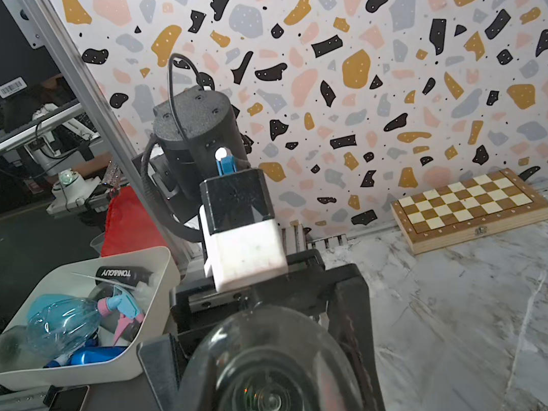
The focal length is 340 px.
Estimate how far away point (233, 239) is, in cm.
15.2
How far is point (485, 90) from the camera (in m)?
0.650
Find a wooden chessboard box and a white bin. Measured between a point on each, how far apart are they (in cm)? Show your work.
Wooden chessboard box: pixel (487, 205), depth ≈ 63.8 cm
White bin: pixel (61, 281), depth ≈ 81.7 cm
Gap across the image ≈ 92.3 cm
Depth gap = 81.7 - 63.8 = 17.9 cm
Total distance = √(gap across the image² + depth gap²) = √(92.3² + 17.9²) = 94.0 cm
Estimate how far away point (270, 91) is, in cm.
65.5
